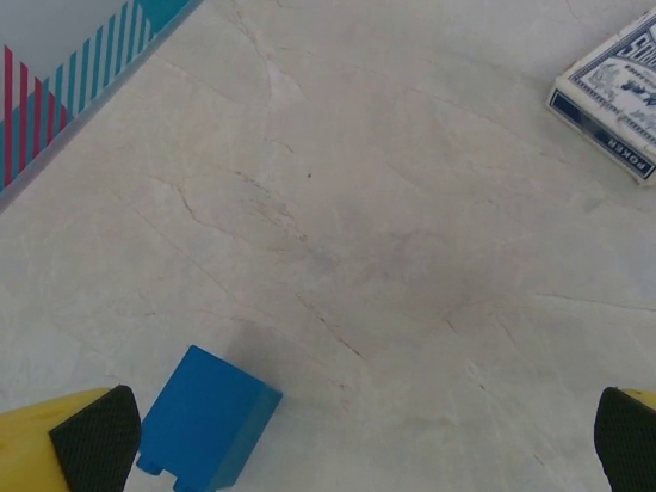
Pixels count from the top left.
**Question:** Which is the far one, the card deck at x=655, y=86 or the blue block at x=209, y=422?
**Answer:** the card deck

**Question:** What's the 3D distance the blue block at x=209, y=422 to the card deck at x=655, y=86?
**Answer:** 24.2 centimetres

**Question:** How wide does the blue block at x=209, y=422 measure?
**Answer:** 4.1 centimetres

